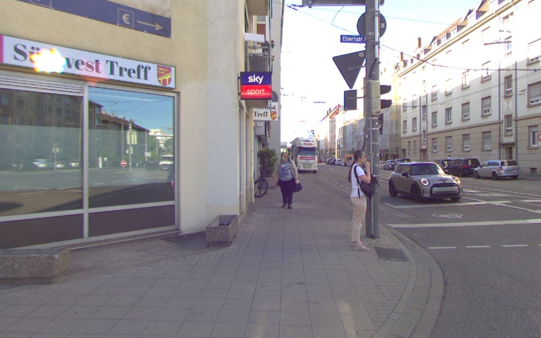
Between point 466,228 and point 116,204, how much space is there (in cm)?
719

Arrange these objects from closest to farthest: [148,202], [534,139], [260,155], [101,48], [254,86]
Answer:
[101,48], [148,202], [254,86], [260,155], [534,139]

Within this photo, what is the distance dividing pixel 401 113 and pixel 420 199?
51599mm

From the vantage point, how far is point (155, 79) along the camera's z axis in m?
7.21

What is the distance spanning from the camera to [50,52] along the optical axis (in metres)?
6.02

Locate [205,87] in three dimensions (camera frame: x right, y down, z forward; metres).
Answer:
(-1.29, -1.57, 8.11)

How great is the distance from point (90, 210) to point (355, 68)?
5.60m

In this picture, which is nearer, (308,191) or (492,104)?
(308,191)

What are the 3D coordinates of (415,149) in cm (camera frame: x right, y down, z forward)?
(2106, -270, 5755)

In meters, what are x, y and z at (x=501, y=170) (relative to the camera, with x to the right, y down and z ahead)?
(17.13, 0.06, 29.07)

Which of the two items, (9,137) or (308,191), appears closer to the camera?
(9,137)

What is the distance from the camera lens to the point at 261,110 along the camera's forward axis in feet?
43.7

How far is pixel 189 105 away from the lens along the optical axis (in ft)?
25.8

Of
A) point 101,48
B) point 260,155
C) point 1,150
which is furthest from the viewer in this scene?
point 260,155

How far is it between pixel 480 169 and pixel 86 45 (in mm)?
32343

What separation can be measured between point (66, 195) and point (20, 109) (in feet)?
10.8

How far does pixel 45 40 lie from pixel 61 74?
1.65 ft

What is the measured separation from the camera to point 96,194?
6763 millimetres

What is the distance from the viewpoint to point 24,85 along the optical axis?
5.96 m

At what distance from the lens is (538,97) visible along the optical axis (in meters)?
30.7

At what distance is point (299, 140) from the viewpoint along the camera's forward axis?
148ft

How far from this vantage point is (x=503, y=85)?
115 feet
